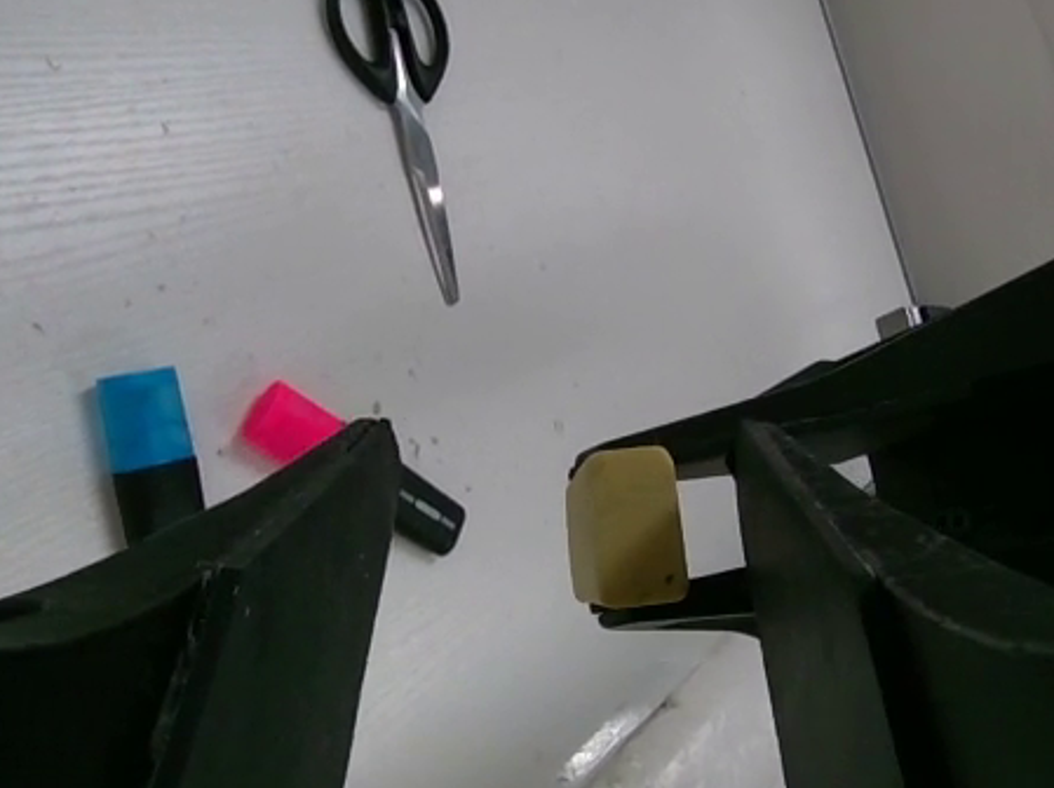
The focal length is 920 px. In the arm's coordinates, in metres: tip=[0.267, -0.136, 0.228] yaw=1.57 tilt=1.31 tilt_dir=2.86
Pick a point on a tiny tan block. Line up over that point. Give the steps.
Tiny tan block: at (627, 556)
Where the gripper would land: (86, 528)
Error right in the picture ~ -0.004 m
Error up in the picture ~ -0.020 m
Picture right, in the arm's axes = (cos(yaw), sin(yaw)) = (cos(1.57), sin(1.57)) = (0.001, 1.000)
Picture up, in the arm's axes = (-sin(yaw), cos(yaw)) = (-1.000, 0.001)
Move = error right * picture right + error up * picture up = -0.004 * (0.001, 1.000) + (-0.020) * (-1.000, 0.001) = (0.020, -0.004) m
Goal = tip + move = (0.267, -0.136) + (0.020, -0.004) = (0.287, -0.140) m
Length of the move = sqrt(0.020**2 + (-0.004)**2) = 0.02040 m
Lined up to begin with (within 0.02 m)? 0.02040 >= 0.02, so no
